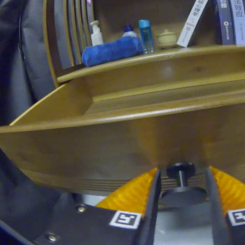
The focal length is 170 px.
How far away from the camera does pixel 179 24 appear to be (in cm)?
51.2

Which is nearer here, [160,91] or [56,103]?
[56,103]

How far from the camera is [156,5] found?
1.600 ft

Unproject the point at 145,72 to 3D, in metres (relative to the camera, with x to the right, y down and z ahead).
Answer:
(0.055, -0.152, 0.418)

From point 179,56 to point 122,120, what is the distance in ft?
0.812

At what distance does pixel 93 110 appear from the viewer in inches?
17.69

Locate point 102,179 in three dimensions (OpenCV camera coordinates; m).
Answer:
(-0.027, 0.071, 0.175)

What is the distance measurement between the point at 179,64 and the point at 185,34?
0.135 metres

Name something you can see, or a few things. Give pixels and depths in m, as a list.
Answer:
- small pale lidded pot [167, 38]: 0.472 m
- rolled blue towel [111, 51]: 0.400 m
- white book [193, 17]: 0.359 m
- wide honey-coloured wooden drawer [179, 132]: 0.117 m
- slim blue bottle [145, 34]: 0.497 m
- white pump bottle [96, 34]: 0.522 m

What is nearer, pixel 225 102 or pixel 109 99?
pixel 225 102

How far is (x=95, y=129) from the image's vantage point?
0.433ft

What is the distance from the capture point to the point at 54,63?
1.175 feet

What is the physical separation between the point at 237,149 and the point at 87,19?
650 millimetres

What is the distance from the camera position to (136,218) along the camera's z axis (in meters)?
0.072

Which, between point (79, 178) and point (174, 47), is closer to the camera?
point (79, 178)

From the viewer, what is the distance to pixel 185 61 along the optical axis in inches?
14.73

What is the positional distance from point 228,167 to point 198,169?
31 mm

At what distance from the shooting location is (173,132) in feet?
0.388
